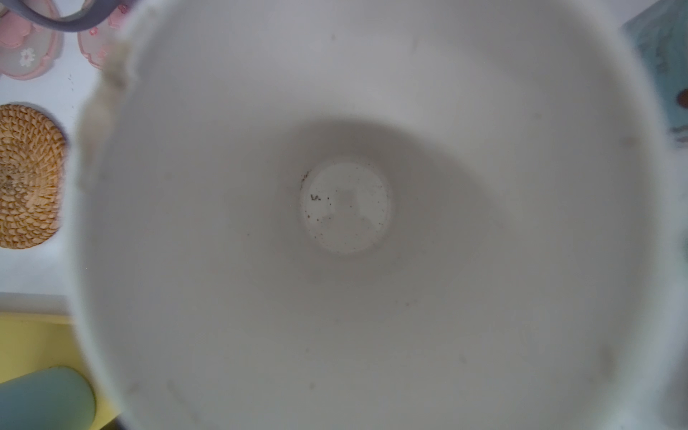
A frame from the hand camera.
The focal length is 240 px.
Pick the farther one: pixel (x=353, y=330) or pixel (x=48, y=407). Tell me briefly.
Pixel (x=48, y=407) is the more distant one.

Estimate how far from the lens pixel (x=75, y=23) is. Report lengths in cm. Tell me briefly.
14.6cm from the camera.

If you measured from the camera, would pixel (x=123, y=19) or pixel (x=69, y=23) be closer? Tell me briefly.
The closer one is pixel (x=69, y=23).

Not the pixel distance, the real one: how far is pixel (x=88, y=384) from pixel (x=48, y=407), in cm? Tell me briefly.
Close to 2.6cm.

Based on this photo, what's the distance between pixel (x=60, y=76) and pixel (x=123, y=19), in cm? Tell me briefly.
That's roughly 6.7cm.

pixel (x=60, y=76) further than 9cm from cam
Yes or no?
Yes.

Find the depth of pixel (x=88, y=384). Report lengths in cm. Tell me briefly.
It's 19.2cm away.

